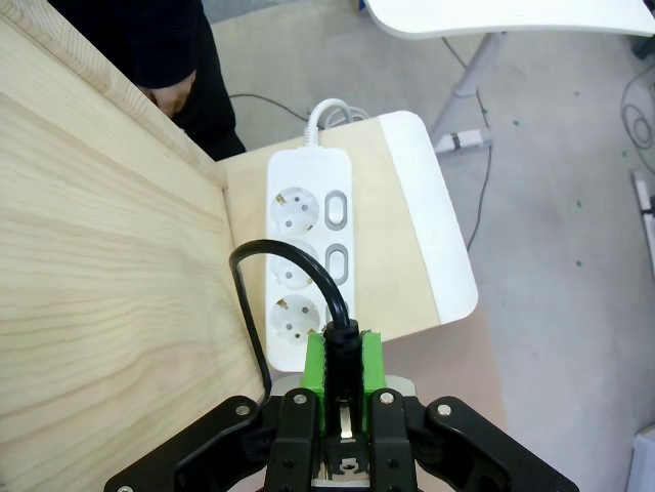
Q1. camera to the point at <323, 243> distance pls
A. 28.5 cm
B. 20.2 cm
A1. A

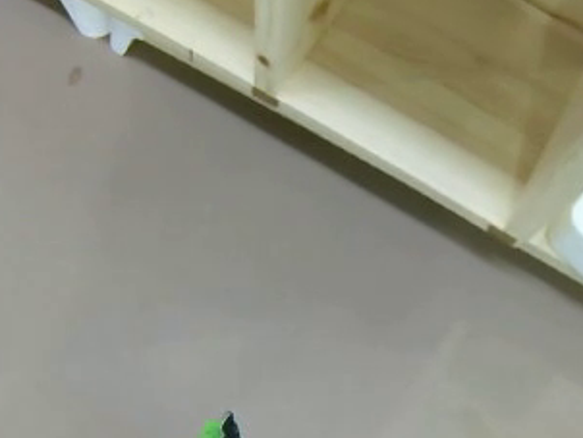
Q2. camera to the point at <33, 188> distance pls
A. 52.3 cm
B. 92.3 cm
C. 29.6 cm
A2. A

